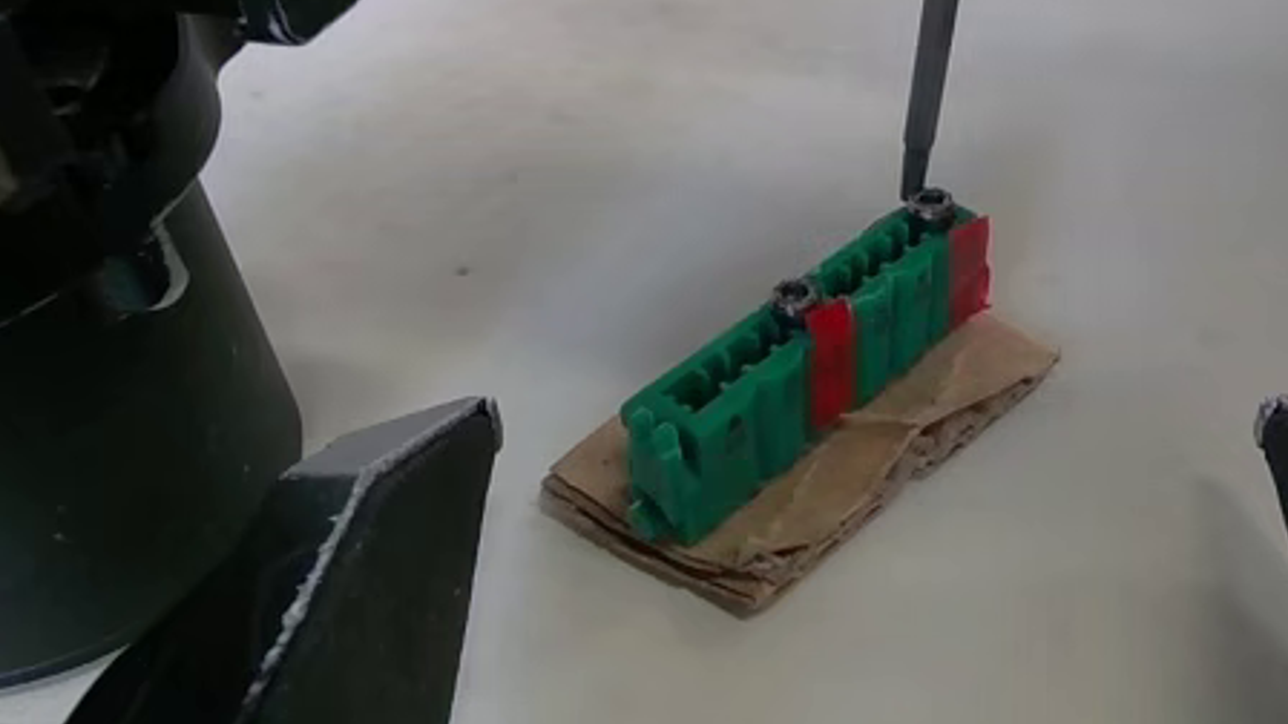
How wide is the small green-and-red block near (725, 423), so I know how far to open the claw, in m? My estimate is 0.014 m.
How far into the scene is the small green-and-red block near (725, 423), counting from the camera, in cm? About 10.5 cm.
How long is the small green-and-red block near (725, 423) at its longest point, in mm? It comes to about 47 mm.
